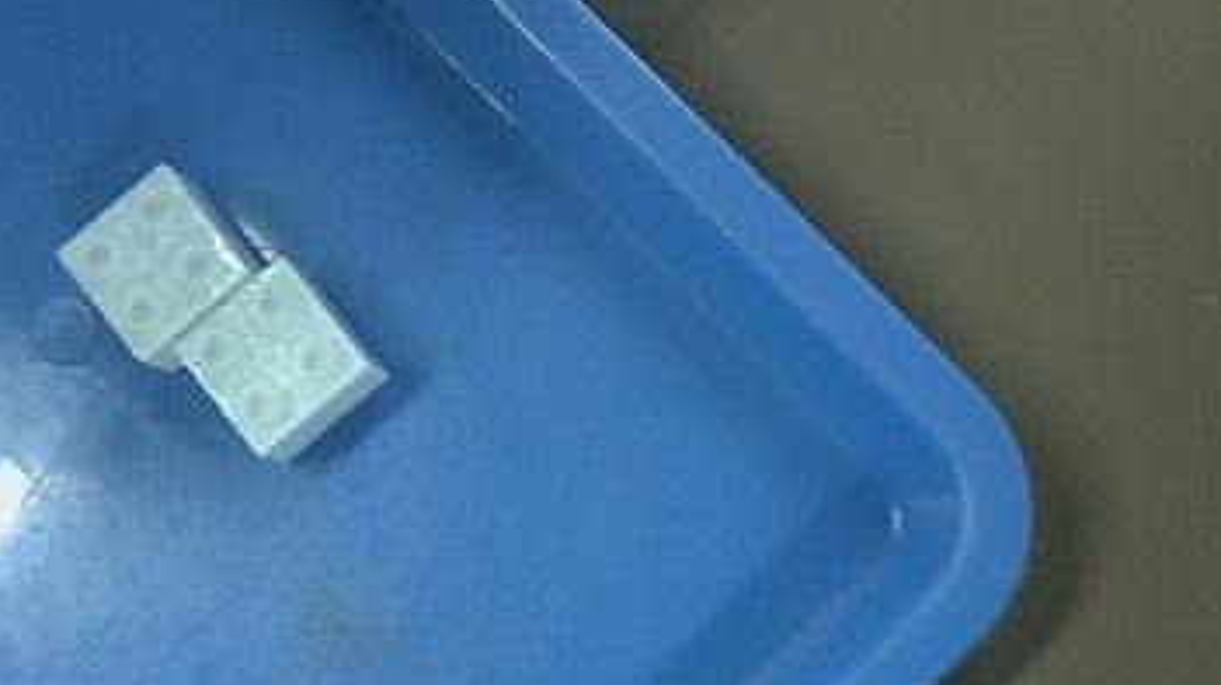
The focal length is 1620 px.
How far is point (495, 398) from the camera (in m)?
0.365
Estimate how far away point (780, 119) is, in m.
0.362
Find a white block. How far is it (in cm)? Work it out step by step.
Position in the image: (283, 366)
Edges: (227, 300), (329, 423)
Span in pixels = √((329 − 227)² + (423 − 300)²) = 160 px
True span ≈ 3.5 cm
Depth = focal length × true span / span in pixels = 1620 × 3.5 / 160 = 35.4 cm
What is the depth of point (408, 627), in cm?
36.6
